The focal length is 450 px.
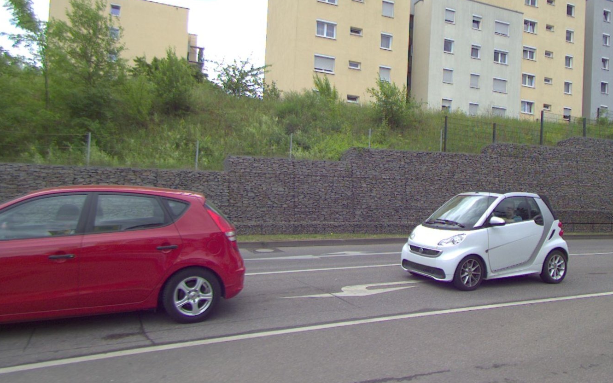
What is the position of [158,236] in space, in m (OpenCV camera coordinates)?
(-1.58, 0.47, 5.00)

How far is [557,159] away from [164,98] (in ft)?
51.9

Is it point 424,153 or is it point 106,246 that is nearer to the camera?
point 106,246

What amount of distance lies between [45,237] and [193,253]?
1387 millimetres

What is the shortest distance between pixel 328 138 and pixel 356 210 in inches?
141

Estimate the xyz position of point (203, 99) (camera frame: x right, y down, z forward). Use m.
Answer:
(-4.21, -3.65, 19.08)

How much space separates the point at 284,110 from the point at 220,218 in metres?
13.6

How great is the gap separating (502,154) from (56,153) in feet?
49.2

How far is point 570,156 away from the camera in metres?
17.8

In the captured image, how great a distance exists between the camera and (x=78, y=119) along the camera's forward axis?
578 inches

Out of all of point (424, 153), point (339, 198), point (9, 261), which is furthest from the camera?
point (424, 153)

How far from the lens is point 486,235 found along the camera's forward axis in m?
6.97

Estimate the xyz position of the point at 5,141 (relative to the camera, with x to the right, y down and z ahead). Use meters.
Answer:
(-9.01, -1.44, 14.35)

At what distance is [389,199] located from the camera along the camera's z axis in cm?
1517

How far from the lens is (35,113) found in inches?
545

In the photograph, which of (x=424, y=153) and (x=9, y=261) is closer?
(x=9, y=261)

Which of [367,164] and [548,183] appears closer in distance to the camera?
[367,164]

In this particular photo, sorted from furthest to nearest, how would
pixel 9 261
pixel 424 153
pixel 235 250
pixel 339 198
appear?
pixel 424 153 > pixel 339 198 > pixel 235 250 > pixel 9 261

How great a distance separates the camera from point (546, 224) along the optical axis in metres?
7.51

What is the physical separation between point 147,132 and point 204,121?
221 cm

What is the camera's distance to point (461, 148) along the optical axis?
17.2 m

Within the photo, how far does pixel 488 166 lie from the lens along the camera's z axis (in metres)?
16.6

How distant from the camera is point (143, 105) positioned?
54.9 feet
